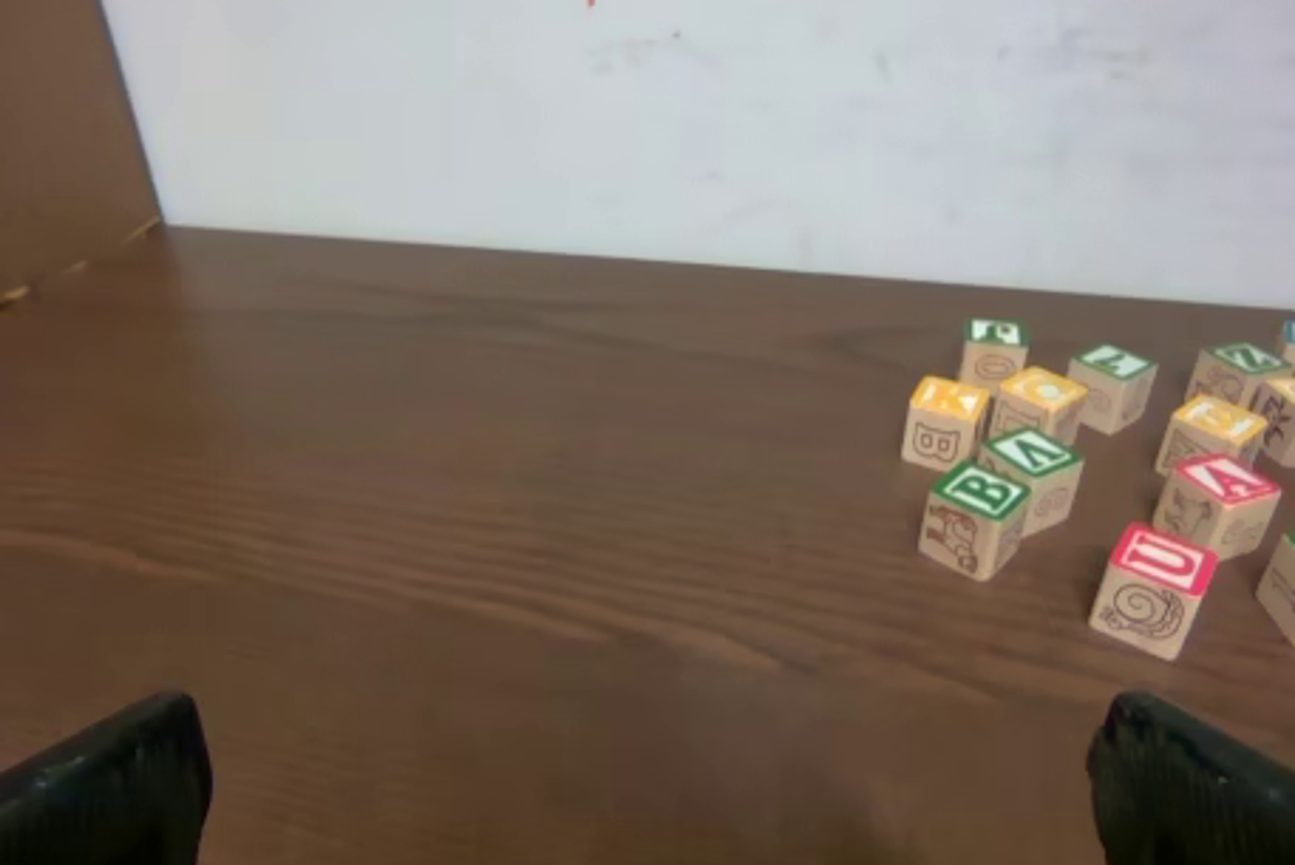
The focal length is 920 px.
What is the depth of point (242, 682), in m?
0.32
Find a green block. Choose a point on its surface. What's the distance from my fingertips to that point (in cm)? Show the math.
Where the fingertips would meet: at (632, 747), depth ≈ 9.5 cm
Green block: at (970, 489), depth ≈ 35.6 cm
Ahead = object depth - fingertip depth = 35.6 - 9.5 = 26.1 cm
Right of the fingertips ≈ 12.8 cm
Down from the fingertips ≈ -0.7 cm
Straight-line distance = sqrt(ahead^2 + right^2 + down^2) = sqrt(26.1^2 + 12.8^2 + (-0.7)^2) = 29.1 cm
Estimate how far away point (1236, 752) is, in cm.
7.8
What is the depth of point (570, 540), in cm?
38.0
